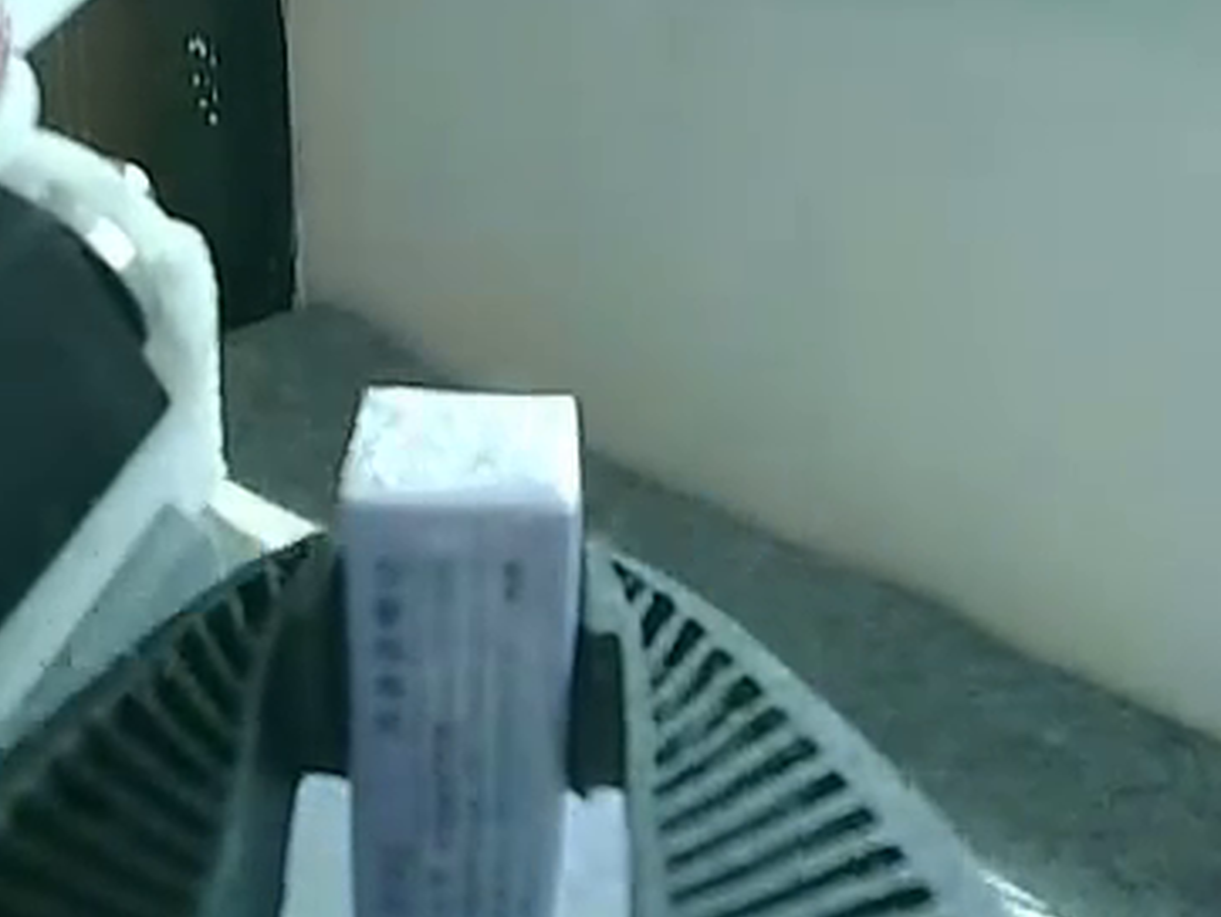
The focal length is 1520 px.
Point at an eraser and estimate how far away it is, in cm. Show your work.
Pixel: (461, 779)
Endpoints: (350, 742), (566, 742)
Apparent size = 566 - 350 = 216 px
Actual size ≈ 1.7 cm
Depth = focal length * actual size / apparent size = 1520 * 1.7 / 216 = 12.0 cm
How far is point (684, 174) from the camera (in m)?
0.59
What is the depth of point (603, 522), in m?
0.59
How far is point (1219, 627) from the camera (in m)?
0.47
